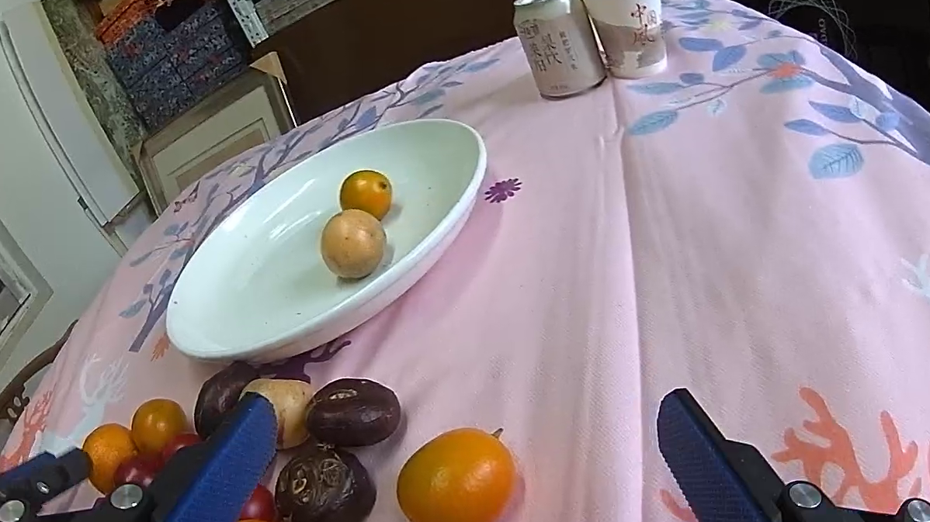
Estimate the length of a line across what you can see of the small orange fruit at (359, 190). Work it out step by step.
True span ≈ 3.6 cm
Edge pixels: (342, 185), (392, 200)
Span in the image = √((392 - 342)² + (200 - 185)²) = 52 px
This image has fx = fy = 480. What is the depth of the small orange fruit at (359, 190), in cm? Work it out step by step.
Depth = focal length × true span / span in the image = 480 × 3.6 / 52 = 33.2 cm
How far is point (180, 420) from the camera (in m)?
0.227
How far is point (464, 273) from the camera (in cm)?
26.4
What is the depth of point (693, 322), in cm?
17.6
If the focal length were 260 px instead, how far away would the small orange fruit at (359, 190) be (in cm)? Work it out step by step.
Depth = focal length × true span / span in the image = 260 × 3.6 / 52 = 18.0 cm
